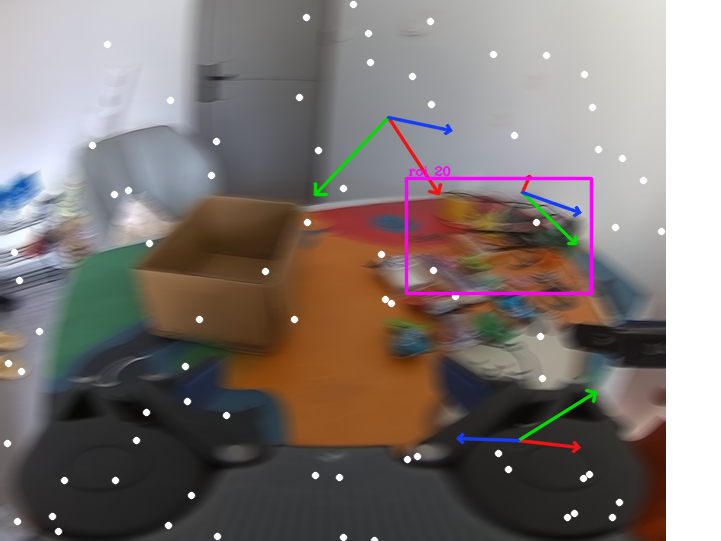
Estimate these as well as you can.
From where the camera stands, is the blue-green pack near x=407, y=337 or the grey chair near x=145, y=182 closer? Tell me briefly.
The blue-green pack, by the look of it.
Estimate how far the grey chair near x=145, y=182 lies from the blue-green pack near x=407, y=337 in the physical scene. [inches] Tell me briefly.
The distance is about 35.5 in.
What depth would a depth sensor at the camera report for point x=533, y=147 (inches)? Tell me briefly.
Close to 33.3 in.
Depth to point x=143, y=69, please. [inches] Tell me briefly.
I'd say 52.4 in.
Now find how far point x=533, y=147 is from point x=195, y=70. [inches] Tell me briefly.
~68.6 in
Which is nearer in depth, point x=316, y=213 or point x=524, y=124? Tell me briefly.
Point x=316, y=213 is closer.
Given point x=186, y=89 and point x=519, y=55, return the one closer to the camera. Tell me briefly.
Point x=519, y=55 is in front.
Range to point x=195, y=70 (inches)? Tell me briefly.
Approximately 58.7 in.
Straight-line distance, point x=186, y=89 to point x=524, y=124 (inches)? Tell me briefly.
That's roughly 67.3 in.
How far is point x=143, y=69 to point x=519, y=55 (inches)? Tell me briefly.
71.5 in
